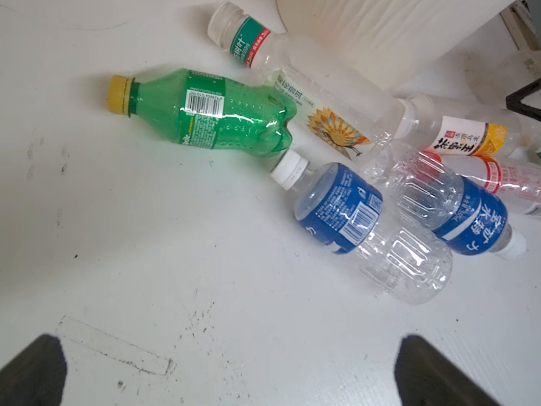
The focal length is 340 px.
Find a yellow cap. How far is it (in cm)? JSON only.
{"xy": [118, 96], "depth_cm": 27.7}
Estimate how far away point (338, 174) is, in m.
0.281
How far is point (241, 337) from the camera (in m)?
0.274
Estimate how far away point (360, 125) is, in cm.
31.1
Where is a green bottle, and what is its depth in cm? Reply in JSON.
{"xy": [200, 108], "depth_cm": 27.5}
